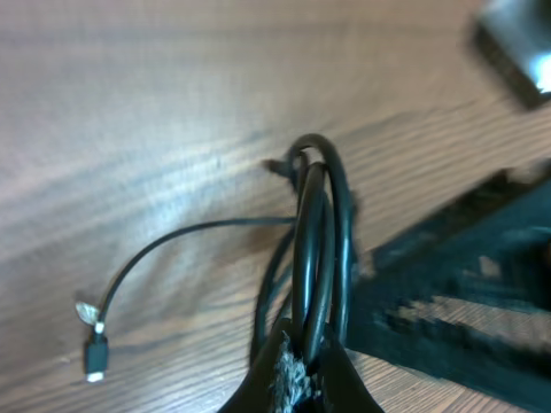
Along the camera's viewing axis, the spot at pixel x=77, y=271 is 255mm out.
Along the camera's viewing axis, the spot at pixel x=250, y=283 is 294mm out.
Along the camera's viewing axis, the spot at pixel x=361, y=176 is 345mm out.
